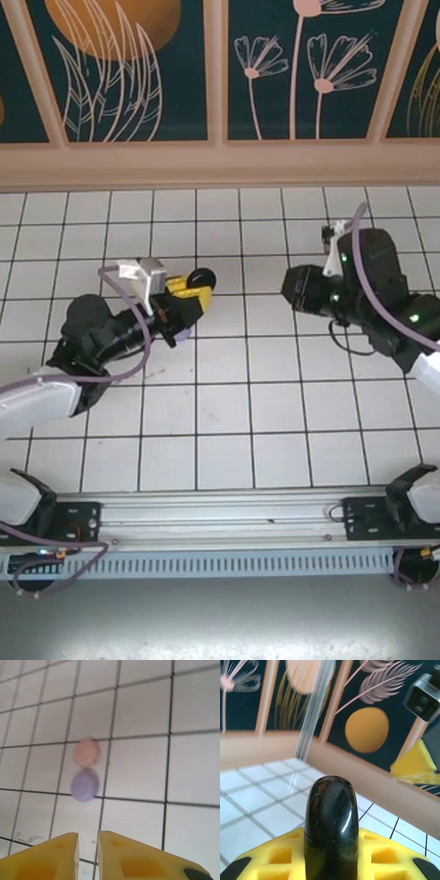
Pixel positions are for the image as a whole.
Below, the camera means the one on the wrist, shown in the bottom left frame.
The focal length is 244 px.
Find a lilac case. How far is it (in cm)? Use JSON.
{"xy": [84, 784], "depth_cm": 39.6}
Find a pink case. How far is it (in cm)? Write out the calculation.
Location: (86, 752)
Edges: (80, 766), (93, 739)
Size in the image = sqrt((93 - 80)^2 + (766 - 739)^2) = 30 px
Physical size: about 5.1 cm
Depth = focal length * physical size / size in the image = 244 * 5.1 / 30 = 41.5 cm
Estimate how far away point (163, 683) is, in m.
0.39
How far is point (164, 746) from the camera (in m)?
0.36
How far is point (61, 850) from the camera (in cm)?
7.4
